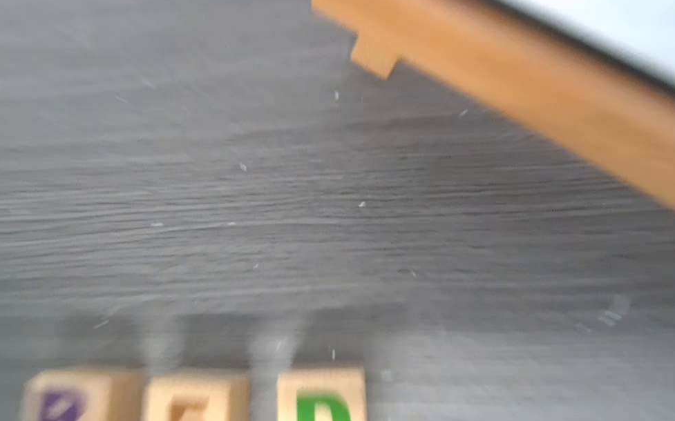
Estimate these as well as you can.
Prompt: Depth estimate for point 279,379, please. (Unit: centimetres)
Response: Maybe 18.7 cm.

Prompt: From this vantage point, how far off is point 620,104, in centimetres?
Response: The depth is 13.9 cm.

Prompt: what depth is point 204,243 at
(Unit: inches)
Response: Roughly 8.0 in.

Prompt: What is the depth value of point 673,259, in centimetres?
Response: That's 18.2 cm.

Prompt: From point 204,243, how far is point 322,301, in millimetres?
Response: approx 58 mm

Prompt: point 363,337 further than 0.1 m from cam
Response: yes

